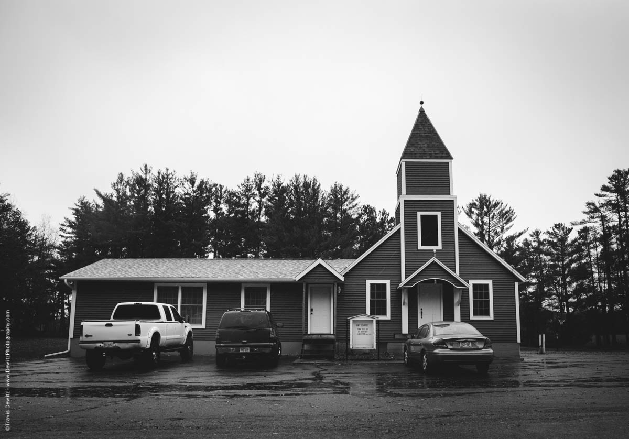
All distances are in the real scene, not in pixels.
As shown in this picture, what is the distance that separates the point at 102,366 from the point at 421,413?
39.9 feet

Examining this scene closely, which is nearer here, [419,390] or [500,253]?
[419,390]

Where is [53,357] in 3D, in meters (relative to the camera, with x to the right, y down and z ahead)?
(-11.08, 5.85, 22.91)

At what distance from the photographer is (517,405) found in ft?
30.2

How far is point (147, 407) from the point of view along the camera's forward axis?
9.22 meters

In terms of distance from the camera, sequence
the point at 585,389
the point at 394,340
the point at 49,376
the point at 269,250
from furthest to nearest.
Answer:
the point at 269,250, the point at 394,340, the point at 49,376, the point at 585,389

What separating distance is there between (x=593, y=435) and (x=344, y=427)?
10.7 feet

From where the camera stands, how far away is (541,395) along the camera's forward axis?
10328 millimetres

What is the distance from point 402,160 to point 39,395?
17.5m

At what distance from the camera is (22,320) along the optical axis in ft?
182

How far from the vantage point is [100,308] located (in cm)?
2456

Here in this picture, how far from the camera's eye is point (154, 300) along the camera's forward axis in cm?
2452

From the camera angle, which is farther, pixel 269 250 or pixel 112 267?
pixel 269 250

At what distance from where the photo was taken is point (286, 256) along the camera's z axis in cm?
4781

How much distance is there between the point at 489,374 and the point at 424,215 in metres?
10.2

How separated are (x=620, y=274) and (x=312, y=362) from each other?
41.8 metres

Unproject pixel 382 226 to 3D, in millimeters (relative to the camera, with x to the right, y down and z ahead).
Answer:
(7100, 680, 55969)

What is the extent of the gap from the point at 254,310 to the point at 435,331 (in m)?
5.83

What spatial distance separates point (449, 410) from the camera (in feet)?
28.6

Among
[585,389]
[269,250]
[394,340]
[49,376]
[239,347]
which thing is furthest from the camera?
[269,250]

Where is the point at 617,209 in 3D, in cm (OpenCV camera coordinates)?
(2735, -87, 4862)

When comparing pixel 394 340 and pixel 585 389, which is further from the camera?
pixel 394 340

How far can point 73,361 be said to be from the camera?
20688mm
